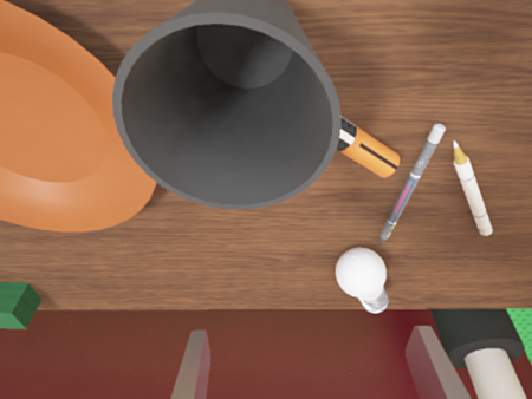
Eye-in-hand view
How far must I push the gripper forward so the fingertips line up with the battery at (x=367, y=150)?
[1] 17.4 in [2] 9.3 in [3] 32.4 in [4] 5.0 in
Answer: 4
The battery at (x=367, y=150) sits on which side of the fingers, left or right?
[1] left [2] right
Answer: 2
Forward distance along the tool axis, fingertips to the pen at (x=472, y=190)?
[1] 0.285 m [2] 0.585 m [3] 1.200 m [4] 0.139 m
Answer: 4
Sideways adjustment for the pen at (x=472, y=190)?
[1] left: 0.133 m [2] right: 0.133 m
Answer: 2
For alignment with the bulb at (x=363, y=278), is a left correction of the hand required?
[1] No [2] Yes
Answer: 1
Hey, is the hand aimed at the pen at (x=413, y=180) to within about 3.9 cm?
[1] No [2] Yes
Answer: 1
